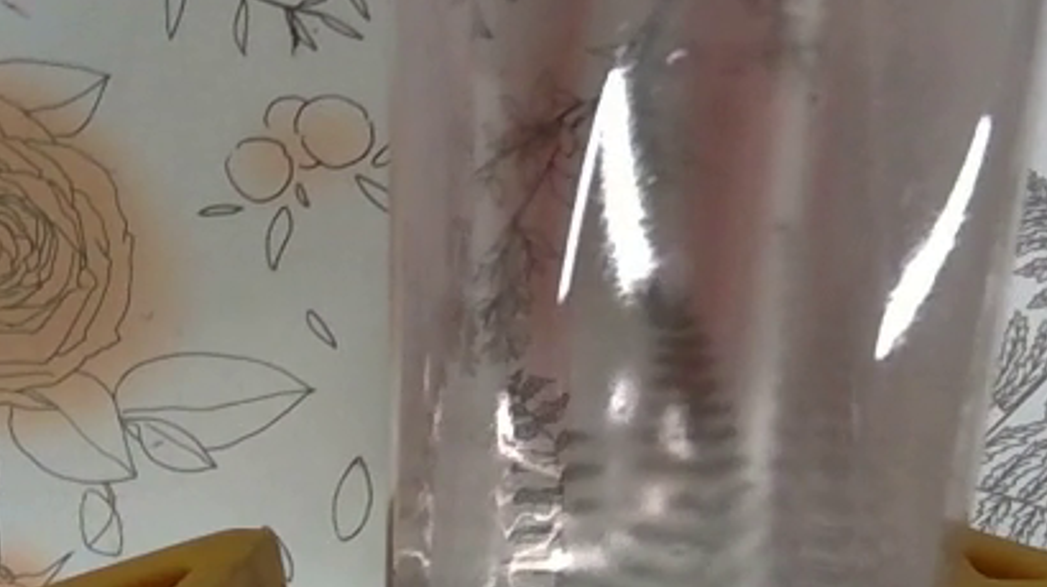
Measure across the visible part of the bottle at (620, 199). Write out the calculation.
Physical span: about 7.7 cm
Edge pixels: (394, 199), (1015, 199)
Span in the image = 1015 - 394 = 621 px
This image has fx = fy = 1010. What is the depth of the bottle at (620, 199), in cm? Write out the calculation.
Distance from the camera = focal length * physical span / span in the image = 1010 * 7.7 / 621 = 12.5 cm
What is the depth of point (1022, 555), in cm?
8.1
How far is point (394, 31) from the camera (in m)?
0.12
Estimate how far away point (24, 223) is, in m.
0.13
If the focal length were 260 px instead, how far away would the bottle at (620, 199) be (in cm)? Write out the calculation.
Distance from the camera = focal length * physical span / span in the image = 260 * 7.7 / 621 = 3.2 cm
